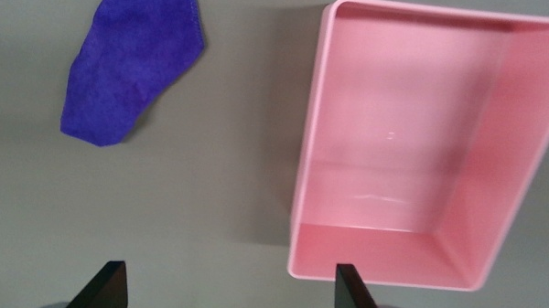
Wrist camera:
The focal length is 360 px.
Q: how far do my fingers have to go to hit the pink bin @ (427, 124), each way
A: Approximately 23.0cm to the right, 4.8cm up and 29.2cm forward.
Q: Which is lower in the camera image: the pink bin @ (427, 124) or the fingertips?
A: In the camera image, the fingertips appear lower than the pink bin @ (427, 124).
